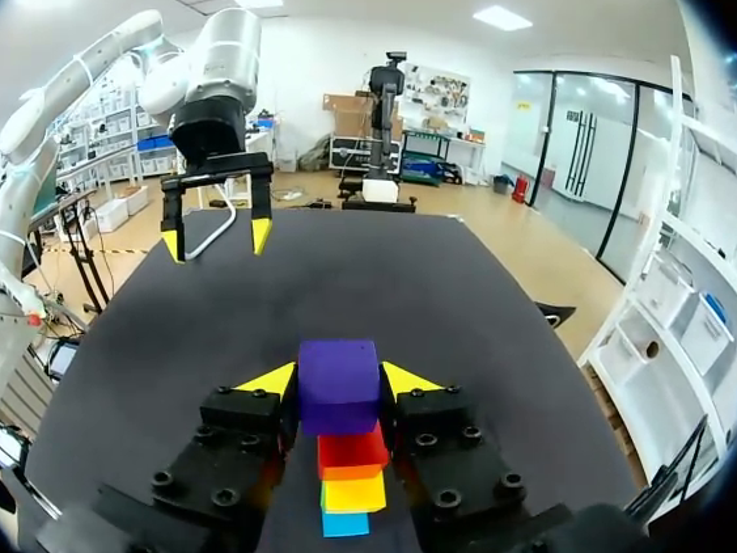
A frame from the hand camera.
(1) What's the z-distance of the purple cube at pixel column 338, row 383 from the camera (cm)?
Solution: 9.1 cm
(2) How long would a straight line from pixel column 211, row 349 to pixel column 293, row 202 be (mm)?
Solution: 2766 mm
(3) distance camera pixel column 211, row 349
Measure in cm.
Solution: 26.7 cm
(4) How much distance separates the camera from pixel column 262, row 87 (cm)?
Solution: 327.8 cm
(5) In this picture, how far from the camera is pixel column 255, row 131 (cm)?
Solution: 223.0 cm
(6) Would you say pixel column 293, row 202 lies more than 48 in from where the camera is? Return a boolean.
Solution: true
